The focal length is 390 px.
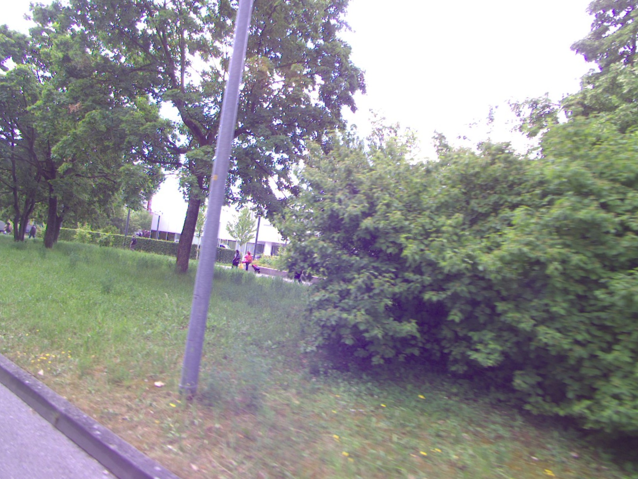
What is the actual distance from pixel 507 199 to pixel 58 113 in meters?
11.8

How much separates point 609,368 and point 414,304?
214 centimetres

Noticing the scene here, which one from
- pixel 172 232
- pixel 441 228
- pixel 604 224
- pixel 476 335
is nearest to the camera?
pixel 604 224

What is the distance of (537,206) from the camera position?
469cm

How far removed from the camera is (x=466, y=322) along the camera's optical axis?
4.79 metres

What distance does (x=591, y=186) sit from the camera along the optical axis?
4175mm

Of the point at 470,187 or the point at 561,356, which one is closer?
the point at 561,356

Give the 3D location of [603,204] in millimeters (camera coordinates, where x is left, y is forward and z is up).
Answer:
(-2879, 4118, 343)

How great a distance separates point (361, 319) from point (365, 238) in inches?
40.3

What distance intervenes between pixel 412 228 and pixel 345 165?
1.79 m

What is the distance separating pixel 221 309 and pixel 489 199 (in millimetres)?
5464

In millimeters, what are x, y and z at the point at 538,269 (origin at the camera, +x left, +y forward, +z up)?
(-2436, 4469, -323)

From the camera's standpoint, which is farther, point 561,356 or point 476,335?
point 476,335

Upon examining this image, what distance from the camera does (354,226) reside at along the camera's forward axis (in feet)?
17.9

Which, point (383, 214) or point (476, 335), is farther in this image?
point (383, 214)

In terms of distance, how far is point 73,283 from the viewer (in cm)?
834

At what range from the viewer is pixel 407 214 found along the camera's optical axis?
5.75 m

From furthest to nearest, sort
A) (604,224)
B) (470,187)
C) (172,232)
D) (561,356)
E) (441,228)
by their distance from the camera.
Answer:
(172,232), (470,187), (441,228), (561,356), (604,224)

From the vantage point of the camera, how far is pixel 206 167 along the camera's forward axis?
1018cm

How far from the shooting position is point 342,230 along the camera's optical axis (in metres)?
5.90

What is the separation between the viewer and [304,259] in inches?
231

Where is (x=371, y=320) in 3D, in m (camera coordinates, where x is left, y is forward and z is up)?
(-0.60, 4.50, -0.89)

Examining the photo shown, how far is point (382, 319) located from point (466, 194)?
2.16m
